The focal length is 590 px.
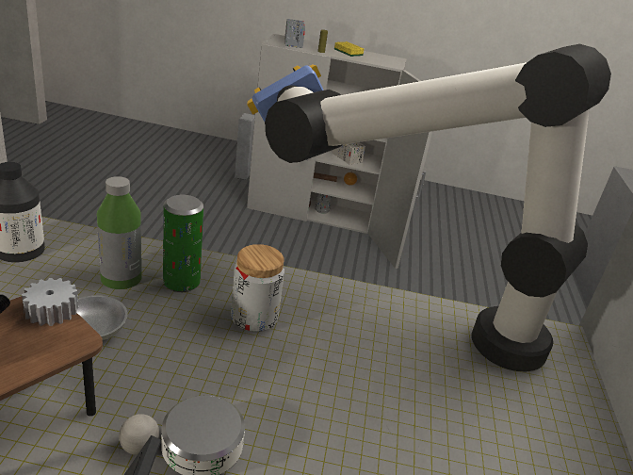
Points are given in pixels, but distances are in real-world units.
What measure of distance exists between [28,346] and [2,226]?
30.8 centimetres

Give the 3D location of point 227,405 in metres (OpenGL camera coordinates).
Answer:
(-0.096, -0.181, -0.638)

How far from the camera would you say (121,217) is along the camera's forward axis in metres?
0.78

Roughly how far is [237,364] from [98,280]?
10.08 inches

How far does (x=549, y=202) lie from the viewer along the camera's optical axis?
27.91 inches

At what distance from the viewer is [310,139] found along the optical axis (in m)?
0.74

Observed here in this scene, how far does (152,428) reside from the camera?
60.1 cm

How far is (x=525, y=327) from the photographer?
31.08 inches

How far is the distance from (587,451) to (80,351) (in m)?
0.58

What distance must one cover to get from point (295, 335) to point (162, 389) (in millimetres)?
194

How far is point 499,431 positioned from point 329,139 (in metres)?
0.41

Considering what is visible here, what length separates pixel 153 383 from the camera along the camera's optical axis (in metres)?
0.70

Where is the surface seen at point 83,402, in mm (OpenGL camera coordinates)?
(-259, -183, -659)

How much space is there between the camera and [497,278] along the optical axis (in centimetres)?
243.6

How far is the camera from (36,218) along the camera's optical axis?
0.85 meters

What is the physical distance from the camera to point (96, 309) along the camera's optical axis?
0.78 meters

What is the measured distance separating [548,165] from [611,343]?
286mm

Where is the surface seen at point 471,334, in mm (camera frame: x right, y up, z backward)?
(225, -140, -860)
